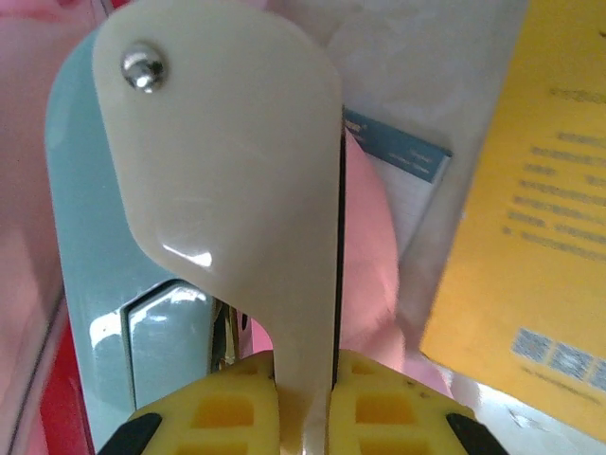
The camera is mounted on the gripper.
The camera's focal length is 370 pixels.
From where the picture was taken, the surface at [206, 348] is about 7.7 centimeters away.
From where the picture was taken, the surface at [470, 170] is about 18.5 centimeters away.
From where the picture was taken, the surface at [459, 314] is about 18.4 centimeters away.
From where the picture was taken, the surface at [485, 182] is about 16.5 centimeters away.
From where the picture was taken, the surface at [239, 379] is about 7.6 centimeters away.
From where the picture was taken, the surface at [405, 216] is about 20.9 centimeters away.
